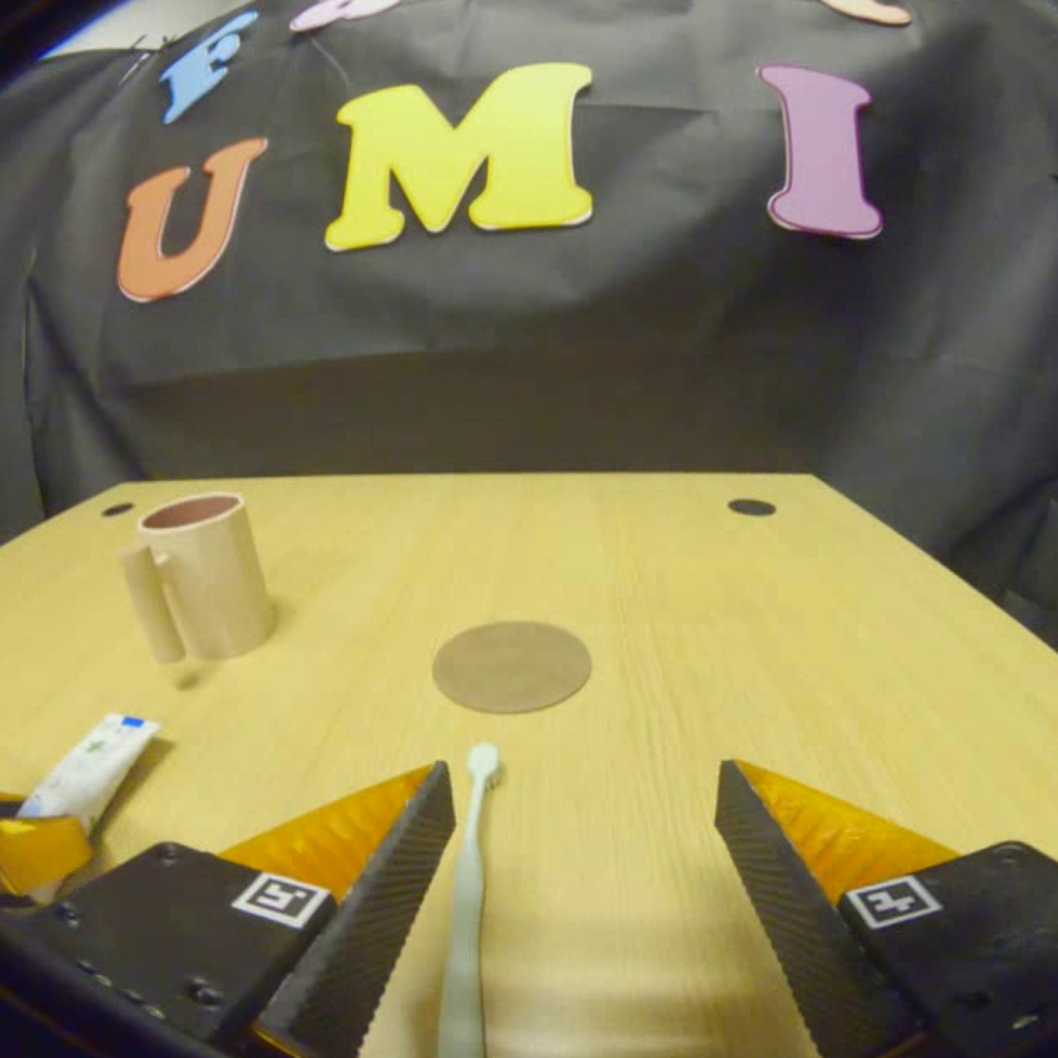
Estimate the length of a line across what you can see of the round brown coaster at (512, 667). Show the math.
True span: about 9.0 cm
Opposite edges: (432, 668), (591, 668)
Span in the image = 591 - 432 = 159 px
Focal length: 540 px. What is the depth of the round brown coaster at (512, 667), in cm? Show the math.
Distance = focal length * true span / span in the image = 540 * 9.0 / 159 = 30.6 cm
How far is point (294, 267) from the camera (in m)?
0.584
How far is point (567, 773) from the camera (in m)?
0.215
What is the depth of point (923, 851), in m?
0.078
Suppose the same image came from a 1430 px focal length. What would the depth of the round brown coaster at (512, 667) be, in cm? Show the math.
Distance = focal length * true span / span in the image = 1430 * 9.0 / 159 = 80.9 cm
